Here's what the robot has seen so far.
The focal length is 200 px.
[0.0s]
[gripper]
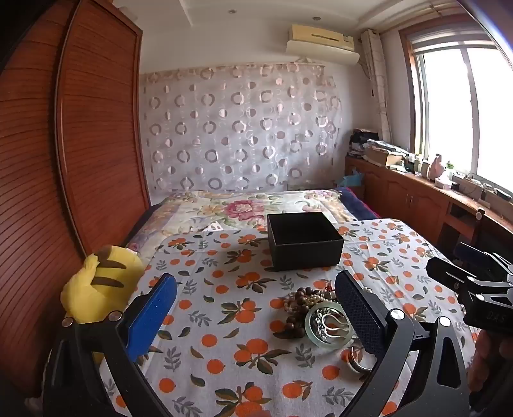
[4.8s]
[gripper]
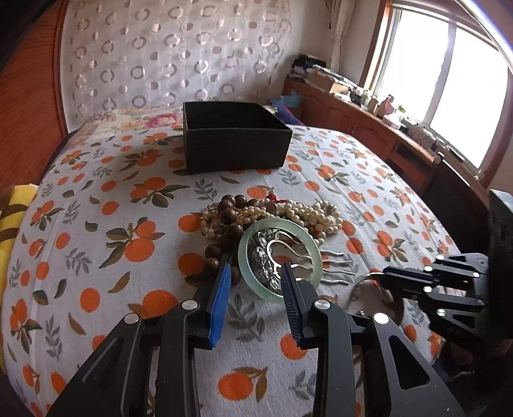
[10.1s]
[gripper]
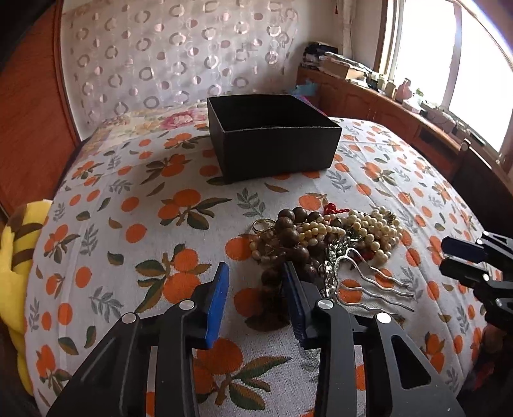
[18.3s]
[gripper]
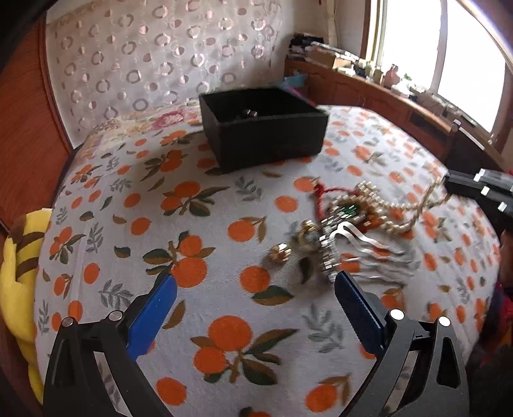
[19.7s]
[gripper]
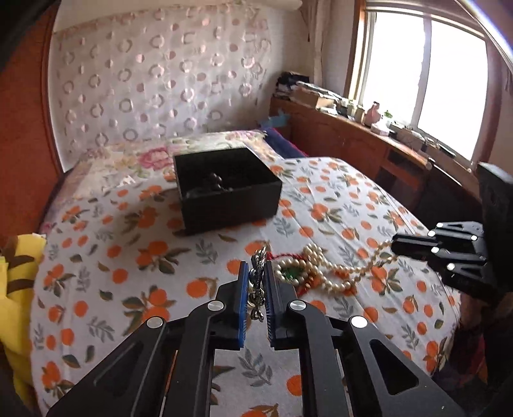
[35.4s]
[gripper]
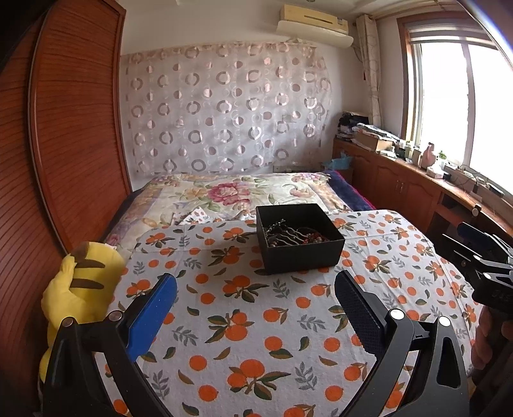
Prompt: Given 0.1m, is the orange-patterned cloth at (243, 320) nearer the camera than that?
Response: no

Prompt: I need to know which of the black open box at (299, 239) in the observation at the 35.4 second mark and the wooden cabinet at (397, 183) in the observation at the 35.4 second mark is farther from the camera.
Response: The wooden cabinet is the farther one.

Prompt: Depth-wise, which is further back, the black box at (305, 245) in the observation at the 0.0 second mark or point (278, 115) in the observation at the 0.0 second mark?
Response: I'd go with point (278, 115) in the observation at the 0.0 second mark.

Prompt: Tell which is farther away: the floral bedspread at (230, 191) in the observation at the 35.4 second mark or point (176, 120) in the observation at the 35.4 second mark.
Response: Point (176, 120) in the observation at the 35.4 second mark is farther.

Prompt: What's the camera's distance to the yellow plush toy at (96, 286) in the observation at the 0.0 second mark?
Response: 0.370m.

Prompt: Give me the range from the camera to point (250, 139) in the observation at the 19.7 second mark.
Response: Estimated at 1.309m.

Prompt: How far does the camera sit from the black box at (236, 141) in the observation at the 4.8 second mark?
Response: About 0.209m from the camera.

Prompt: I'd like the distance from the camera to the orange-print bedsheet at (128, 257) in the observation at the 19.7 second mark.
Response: 0.199m.

